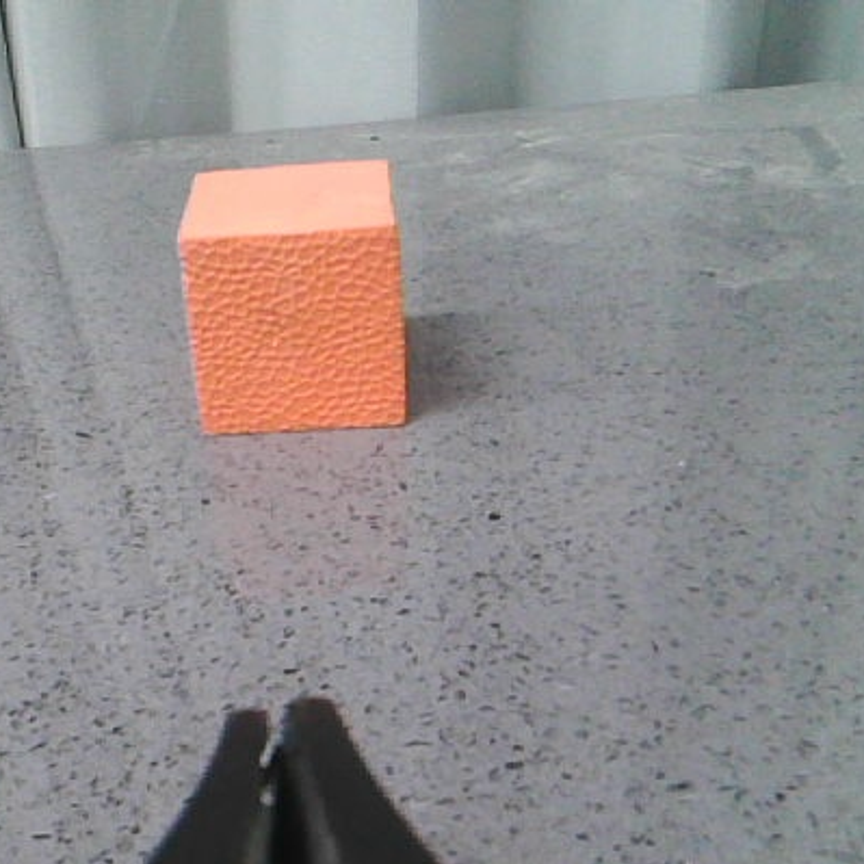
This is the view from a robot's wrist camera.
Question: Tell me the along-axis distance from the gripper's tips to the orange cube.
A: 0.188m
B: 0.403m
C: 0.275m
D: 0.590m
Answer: A

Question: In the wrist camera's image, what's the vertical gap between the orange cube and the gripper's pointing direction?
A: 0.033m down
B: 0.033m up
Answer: B

